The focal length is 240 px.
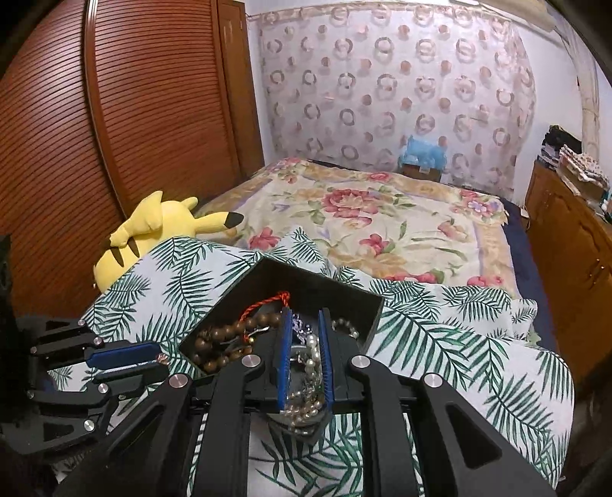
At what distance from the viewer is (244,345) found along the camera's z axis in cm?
19.8

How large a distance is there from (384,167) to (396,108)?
1.749 feet

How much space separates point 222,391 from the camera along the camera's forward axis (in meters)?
0.063

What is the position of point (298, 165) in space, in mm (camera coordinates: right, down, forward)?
(-35, -547, 1324)

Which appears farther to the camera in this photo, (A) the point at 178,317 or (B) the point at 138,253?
(B) the point at 138,253

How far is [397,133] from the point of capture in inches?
62.48

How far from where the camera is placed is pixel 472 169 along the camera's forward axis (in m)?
1.415

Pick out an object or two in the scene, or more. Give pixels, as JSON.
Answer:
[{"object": "pearls", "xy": [312, 353]}]

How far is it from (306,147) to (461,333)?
2132 millimetres

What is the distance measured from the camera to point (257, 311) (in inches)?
9.34

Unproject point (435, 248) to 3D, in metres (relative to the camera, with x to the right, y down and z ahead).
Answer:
(0.450, -0.034, 0.725)

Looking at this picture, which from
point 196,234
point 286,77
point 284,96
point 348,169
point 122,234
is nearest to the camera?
point 122,234

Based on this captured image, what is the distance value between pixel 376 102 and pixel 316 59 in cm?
61.7

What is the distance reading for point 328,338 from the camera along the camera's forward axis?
9.5 centimetres

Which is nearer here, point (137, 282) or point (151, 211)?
point (137, 282)

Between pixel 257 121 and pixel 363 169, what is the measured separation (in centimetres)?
114.4

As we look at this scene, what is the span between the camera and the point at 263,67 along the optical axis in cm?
162.0

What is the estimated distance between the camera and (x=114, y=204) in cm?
70.1
